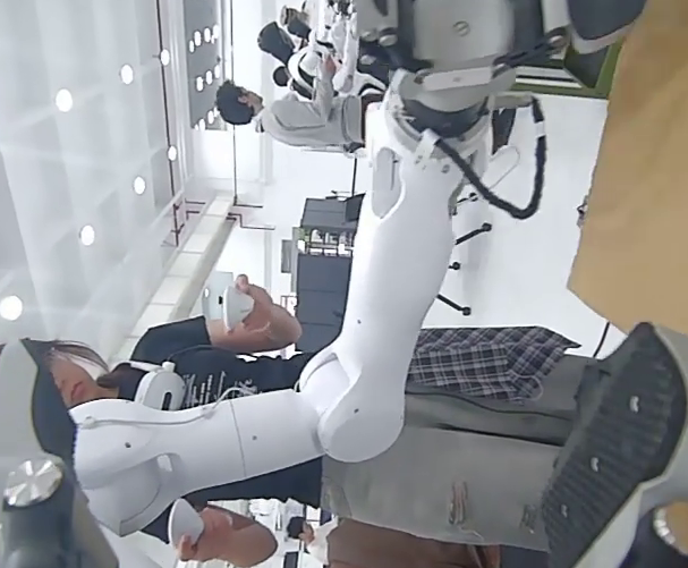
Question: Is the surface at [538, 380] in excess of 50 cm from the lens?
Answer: yes

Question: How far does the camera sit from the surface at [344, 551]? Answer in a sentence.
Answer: It's about 143.3 cm away.

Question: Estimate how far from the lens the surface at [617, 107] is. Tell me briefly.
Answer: Maybe 30.8 cm.

